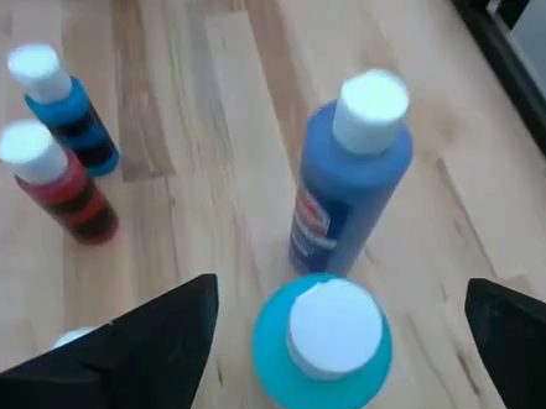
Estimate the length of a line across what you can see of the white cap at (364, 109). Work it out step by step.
Actual size ≈ 2.6 cm
Endpoints: (337, 102), (402, 121)
Apparent size = √((402 − 337)² + (121 − 102)²) = 68 px
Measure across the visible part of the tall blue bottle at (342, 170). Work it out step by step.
Actual size ≈ 4.4 cm
Endpoints: (301, 164), (398, 180)
Apparent size = √((398 − 301)² + (180 − 164)²) = 98 px
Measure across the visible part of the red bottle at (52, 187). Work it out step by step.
Actual size ≈ 3.1 cm
Endpoints: (38, 202), (79, 161)
Apparent size = √((79 − 38)² + (202 − 161)²) = 58 px
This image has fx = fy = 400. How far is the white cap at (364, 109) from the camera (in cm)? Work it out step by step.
Distance from the camera = focal length × actual size / apparent size = 400 × 2.6 / 68 = 15.3 cm
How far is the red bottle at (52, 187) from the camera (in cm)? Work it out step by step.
Distance from the camera = focal length × actual size / apparent size = 400 × 3.1 / 58 = 21.4 cm
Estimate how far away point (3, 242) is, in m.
0.281
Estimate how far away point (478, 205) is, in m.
0.331
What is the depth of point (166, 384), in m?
0.076
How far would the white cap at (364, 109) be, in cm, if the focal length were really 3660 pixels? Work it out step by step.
Distance from the camera = focal length × actual size / apparent size = 3660 × 2.6 / 68 = 139.9 cm
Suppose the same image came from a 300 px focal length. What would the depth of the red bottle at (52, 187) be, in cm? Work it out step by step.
Distance from the camera = focal length × actual size / apparent size = 300 × 3.1 / 58 = 16.0 cm
